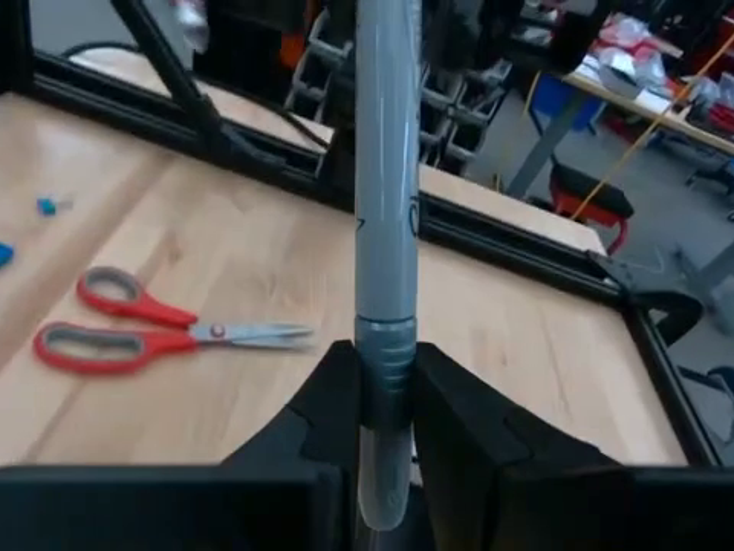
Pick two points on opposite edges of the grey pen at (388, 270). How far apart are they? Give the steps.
Physical span: about 1.2 cm
Edges: (355, 270), (416, 270)
Apparent span = 416 - 355 = 61 px
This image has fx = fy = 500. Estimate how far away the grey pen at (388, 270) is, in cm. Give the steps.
Distance from the camera = focal length * physical span / apparent span = 500 * 1.2 / 61 = 9.8 cm
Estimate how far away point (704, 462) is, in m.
0.42
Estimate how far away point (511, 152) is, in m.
2.94
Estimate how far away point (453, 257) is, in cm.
54.5
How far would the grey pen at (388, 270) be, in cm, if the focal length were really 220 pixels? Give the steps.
Distance from the camera = focal length * physical span / apparent span = 220 * 1.2 / 61 = 4.3 cm
